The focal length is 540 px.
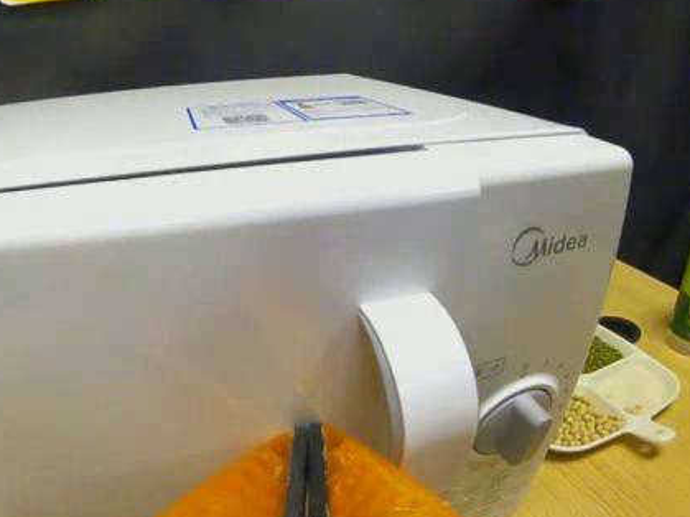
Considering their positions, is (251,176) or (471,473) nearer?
(251,176)

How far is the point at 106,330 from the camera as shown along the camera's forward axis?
110 mm

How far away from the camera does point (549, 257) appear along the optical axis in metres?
0.15

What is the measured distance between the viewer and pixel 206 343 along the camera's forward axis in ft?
0.40

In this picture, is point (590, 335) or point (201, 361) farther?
point (590, 335)

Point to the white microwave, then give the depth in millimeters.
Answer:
[56,331], 106 millimeters

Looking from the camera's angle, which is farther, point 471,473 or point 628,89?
point 628,89

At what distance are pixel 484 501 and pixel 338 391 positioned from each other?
0.14 m

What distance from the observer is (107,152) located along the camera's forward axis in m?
0.13

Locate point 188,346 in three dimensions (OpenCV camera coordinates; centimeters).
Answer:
(-3.7, 2.4, 11.9)

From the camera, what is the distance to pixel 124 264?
0.10 meters

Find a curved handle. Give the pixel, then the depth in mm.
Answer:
[419, 389], 124 mm

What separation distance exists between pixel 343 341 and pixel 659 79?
758 millimetres

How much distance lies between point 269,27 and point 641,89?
1.752 ft

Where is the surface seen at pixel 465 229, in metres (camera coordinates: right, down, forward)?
(0.031, -0.008, 0.134)

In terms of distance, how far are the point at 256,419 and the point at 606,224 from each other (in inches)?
4.95

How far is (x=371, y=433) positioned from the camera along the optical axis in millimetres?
156

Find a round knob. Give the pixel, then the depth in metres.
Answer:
[517,419], 0.171 metres

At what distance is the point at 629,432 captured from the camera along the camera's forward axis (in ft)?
1.00

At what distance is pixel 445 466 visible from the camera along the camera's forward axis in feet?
0.44
